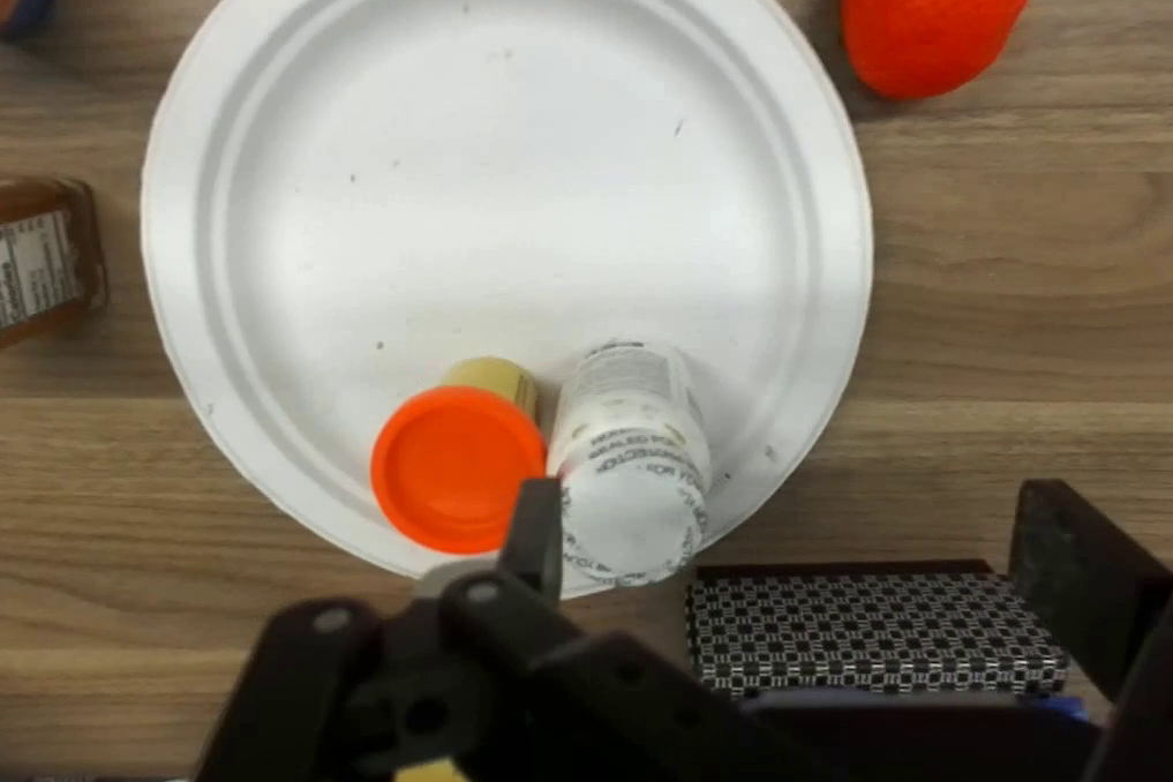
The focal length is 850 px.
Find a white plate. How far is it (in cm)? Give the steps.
Location: (534, 178)
Edges: (148, 273), (871, 273)
Apparent size = 871 − 148 = 723 px
Actual size ≈ 21.7 cm
Depth = focal length × actual size ÷ apparent size = 850 × 21.7 ÷ 723 = 25.5 cm
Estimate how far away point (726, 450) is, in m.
0.287
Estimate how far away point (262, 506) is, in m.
0.309
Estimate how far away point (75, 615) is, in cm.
32.7
